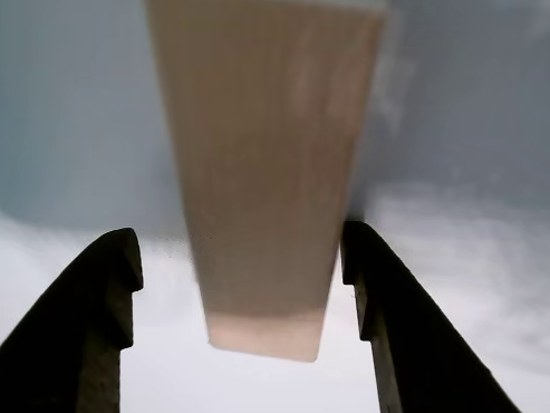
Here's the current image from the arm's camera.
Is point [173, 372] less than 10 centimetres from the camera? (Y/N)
N

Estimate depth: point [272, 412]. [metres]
~0.186 metres

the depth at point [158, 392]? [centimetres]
~19.7 centimetres

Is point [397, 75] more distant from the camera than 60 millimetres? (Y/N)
Y

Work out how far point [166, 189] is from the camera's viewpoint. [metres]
~0.137 metres

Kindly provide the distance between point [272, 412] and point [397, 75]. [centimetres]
~12.1 centimetres

